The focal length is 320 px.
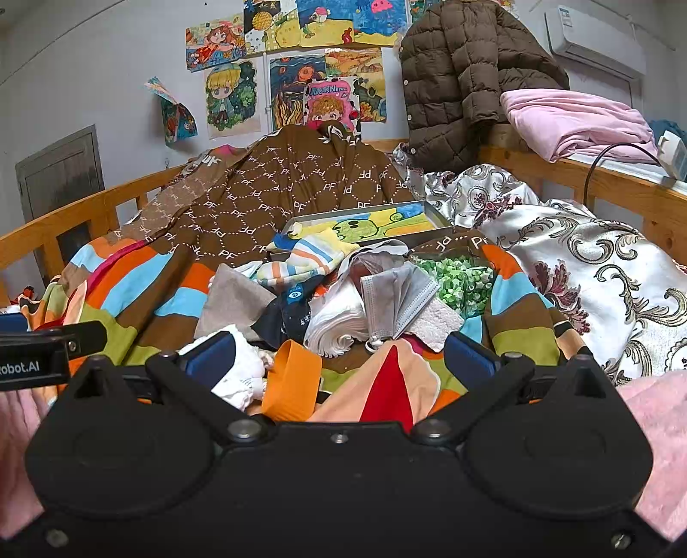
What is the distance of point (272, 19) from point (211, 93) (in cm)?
45.5

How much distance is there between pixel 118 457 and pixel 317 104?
1.490 meters

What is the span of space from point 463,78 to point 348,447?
3.364 feet

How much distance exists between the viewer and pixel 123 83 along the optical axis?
3.586 ft

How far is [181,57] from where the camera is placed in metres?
1.108

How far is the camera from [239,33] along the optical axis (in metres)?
1.107

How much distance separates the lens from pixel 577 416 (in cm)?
5.3

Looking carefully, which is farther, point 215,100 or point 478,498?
point 215,100

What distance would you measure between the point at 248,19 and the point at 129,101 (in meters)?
0.711

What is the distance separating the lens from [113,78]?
42.14 inches

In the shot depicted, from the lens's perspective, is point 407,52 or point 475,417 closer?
point 475,417

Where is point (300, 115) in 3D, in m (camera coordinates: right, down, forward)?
(-0.222, -0.719, 1.300)

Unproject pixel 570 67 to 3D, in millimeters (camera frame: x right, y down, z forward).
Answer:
(1190, -1125, 1130)

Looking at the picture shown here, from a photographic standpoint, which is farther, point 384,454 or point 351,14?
point 351,14

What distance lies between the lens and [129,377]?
0.252ft

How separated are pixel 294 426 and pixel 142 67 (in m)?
1.796

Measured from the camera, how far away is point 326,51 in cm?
119.3

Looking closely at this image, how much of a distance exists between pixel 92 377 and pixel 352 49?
155.7 centimetres

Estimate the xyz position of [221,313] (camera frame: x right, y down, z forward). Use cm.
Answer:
(-16.5, 4.8, 38.8)

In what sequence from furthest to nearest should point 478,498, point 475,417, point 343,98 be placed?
point 343,98, point 475,417, point 478,498

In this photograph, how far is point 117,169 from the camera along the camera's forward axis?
4.127ft

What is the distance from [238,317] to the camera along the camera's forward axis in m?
0.386

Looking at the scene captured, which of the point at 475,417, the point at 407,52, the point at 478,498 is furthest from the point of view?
the point at 407,52
